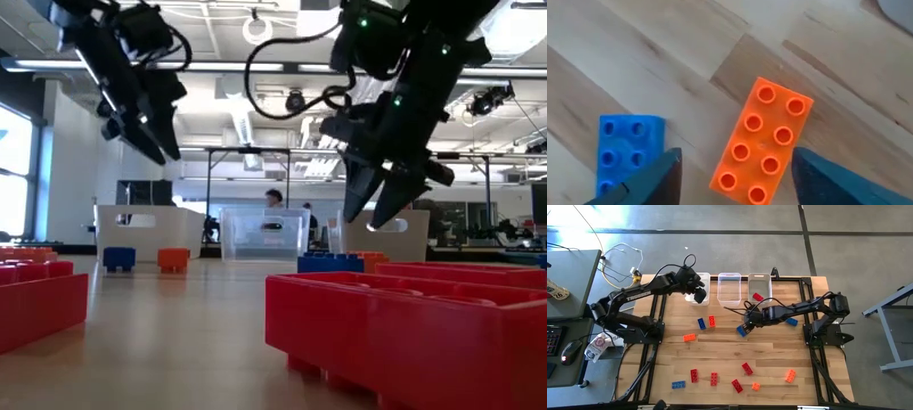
From the look of it, the blue brick near (625, 153) is 6 inches from the camera.
The camera is separated from point (618, 66) by 7 inches.
The estimated depth of the orange brick near (762, 155) from the camera is 5 inches.
From the look of it, point (721, 199) is 6 inches from the camera.
The image puts point (887, 65) at a depth of 6 inches.
Point (868, 98) appears at a camera distance of 6 inches.
Point (733, 83) lies at roughly 7 inches from the camera.
